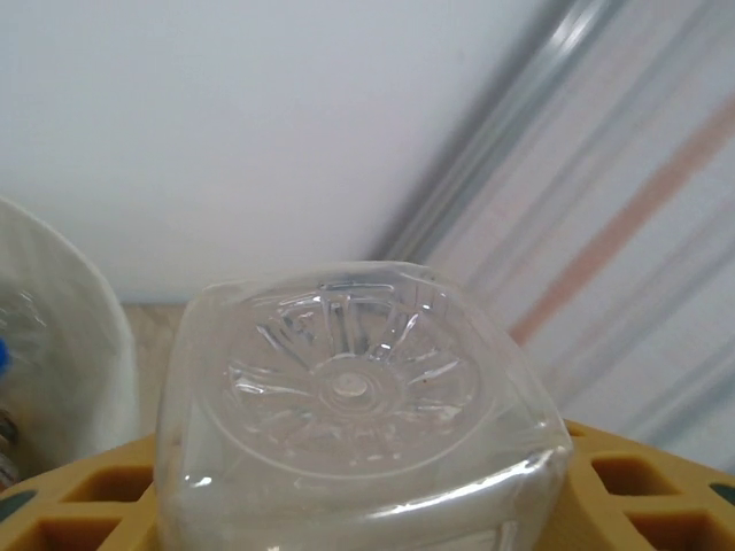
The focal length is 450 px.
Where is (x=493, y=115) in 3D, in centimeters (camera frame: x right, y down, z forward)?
(22.2, -26.8, 75.9)

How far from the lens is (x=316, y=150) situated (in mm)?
656

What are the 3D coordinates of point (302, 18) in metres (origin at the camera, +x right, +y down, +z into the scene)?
(-0.069, -0.292, 0.512)

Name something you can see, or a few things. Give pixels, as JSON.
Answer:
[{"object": "clear plastic bottle", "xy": [356, 396]}]

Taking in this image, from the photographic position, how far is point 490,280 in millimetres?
755

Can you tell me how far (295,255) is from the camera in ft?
2.598

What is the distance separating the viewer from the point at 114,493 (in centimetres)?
6.8

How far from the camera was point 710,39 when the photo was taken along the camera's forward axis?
573mm

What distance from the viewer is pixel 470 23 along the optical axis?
0.654 metres

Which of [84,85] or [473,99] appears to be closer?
[84,85]

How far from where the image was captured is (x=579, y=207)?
67.1 cm

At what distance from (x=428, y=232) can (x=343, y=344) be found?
0.760m

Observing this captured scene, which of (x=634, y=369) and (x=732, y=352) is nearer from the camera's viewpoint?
(x=732, y=352)

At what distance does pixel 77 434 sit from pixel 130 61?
373 mm

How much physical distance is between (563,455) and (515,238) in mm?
708

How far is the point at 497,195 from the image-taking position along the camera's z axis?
0.755 meters

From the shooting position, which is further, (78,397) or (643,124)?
(643,124)

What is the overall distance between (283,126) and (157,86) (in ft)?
0.544
